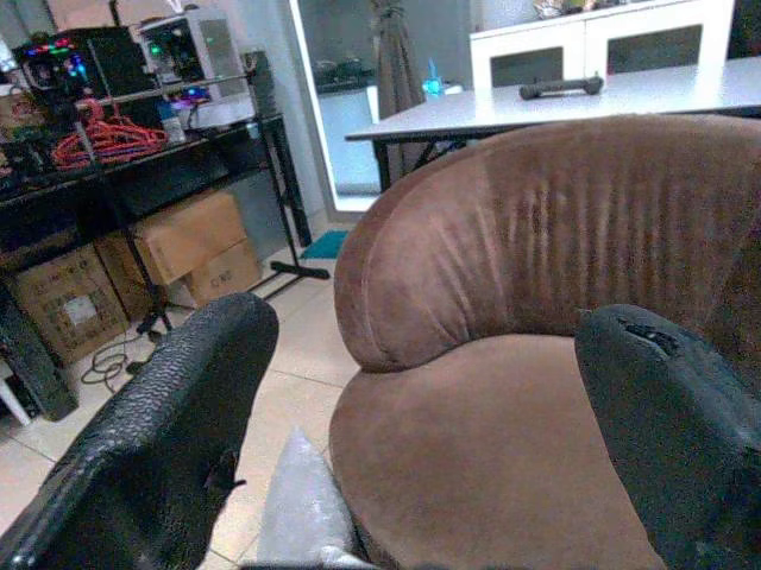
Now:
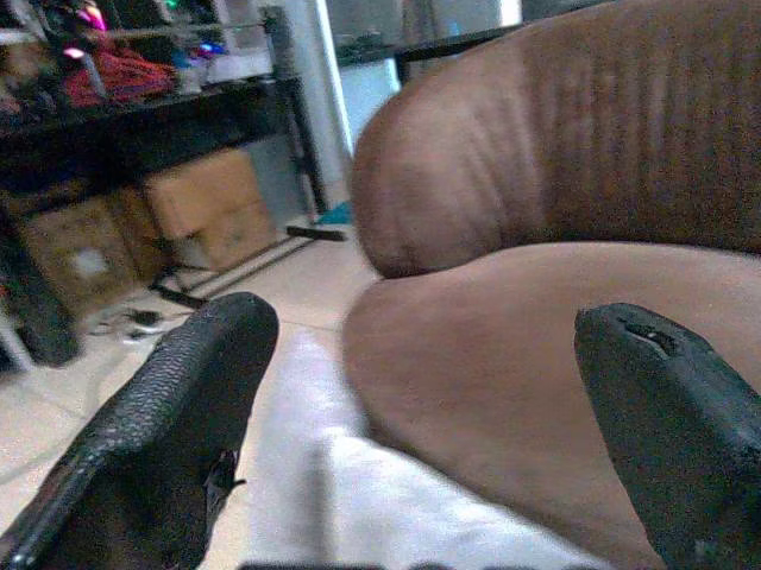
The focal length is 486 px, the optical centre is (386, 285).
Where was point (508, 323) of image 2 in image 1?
[472, 445]
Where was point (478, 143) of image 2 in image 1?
[450, 252]
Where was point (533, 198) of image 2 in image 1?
[497, 299]
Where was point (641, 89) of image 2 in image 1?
[589, 213]
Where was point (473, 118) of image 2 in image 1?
[445, 230]
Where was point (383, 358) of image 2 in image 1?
[367, 472]
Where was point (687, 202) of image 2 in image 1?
hidden
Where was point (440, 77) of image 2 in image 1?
[414, 191]
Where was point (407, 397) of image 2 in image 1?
[388, 515]
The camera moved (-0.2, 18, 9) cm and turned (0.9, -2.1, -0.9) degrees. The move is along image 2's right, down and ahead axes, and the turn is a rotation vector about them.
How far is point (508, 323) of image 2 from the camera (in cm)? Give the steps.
Same point in image 1: (472, 445)
Lens distortion: small
Without the rotation = (472, 445) rotated by (-0.9, 2.1, 0.9) degrees = (488, 456)
Shift in y = 456 − 323 = 133 px
Pixels from centre = 456 − 285 = 171 px
Depth = (focal length × move down − pixels from centre × move ahead) ÷ shift = (486 × 18 − 171 × 9) ÷ 133 = (8748 − 1539) ÷ 133 = 7209 ÷ 133 = 54.2 cm
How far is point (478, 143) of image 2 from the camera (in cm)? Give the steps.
Same point in image 1: (450, 252)
Lens distortion: small
Without the rotation = (450, 252) rotated by (-0.9, 2.1, 0.9) degrees = (469, 261)
Shift in y = 261 − 143 = 118 px
Pixels from centre = 261 − 285 = -24 px
Depth = (focal length × move down − pixels from centre × move ahead) ÷ shift = (486 × 18 − (-24) × 9) ÷ 118 = (8748 − (-216)) ÷ 118 = 8964 ÷ 118 = 76.0 cm
